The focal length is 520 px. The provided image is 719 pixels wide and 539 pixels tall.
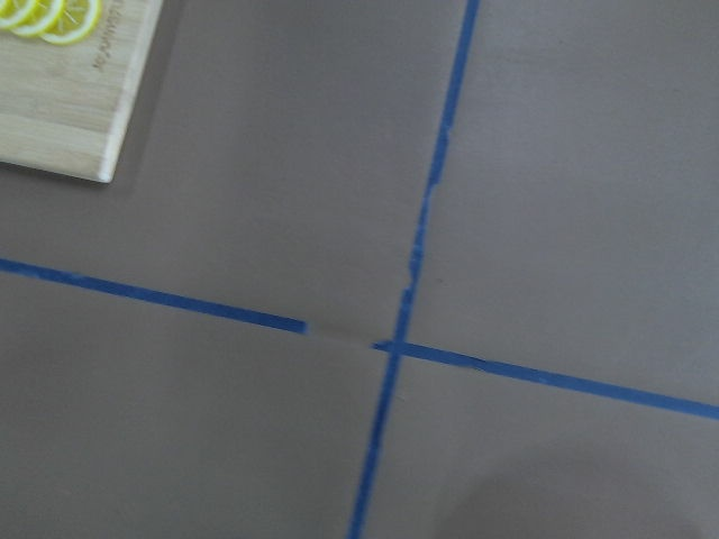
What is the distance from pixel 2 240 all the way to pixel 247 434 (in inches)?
10.04

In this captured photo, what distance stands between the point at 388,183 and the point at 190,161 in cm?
16.2

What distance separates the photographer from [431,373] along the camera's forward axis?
40.0 cm

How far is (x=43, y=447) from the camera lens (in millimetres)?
405

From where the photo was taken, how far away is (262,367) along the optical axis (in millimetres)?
405

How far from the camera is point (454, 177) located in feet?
1.361

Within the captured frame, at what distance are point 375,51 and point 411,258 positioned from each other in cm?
17.5

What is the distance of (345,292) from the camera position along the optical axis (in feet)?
1.341

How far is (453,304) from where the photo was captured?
40.5 centimetres

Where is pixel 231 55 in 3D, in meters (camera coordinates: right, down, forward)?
(-0.107, -0.177, 0.432)

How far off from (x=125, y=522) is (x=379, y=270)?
10.83 inches

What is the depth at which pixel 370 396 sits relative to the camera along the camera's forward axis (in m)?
0.400

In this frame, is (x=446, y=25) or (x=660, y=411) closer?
(x=660, y=411)

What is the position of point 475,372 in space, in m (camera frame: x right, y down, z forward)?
(0.088, 0.080, 0.399)

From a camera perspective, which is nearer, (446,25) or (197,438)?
(197,438)

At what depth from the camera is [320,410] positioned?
400 mm

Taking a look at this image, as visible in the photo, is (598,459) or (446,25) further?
(446,25)

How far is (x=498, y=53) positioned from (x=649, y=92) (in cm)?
12.5

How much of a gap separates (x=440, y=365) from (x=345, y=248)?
0.386ft

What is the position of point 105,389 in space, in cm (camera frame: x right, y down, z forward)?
(-20.1, 9.5, 40.8)

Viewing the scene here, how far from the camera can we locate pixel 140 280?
0.415 metres
